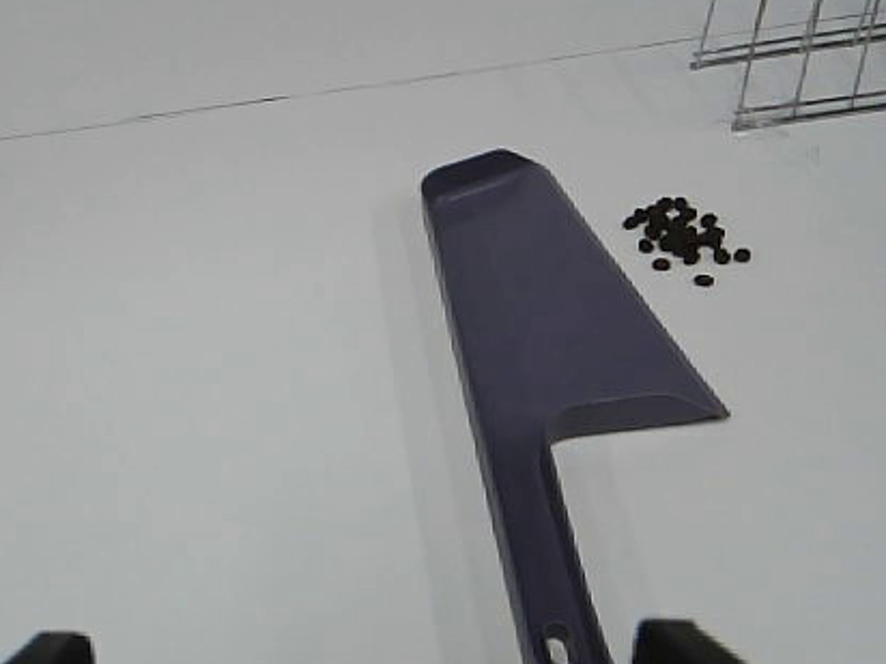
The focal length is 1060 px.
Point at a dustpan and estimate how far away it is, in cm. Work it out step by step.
Position in the image: (532, 344)
Endpoints: (477, 448), (714, 395)
Size in the image = √((714 - 477)² + (448 - 395)²) = 243 px
Physical size ≈ 11.4 cm
Depth = focal length × physical size / size in the image = 1060 × 11.4 / 243 = 49.7 cm
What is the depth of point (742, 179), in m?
0.594
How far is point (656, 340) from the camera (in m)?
0.517
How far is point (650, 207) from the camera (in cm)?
58.4
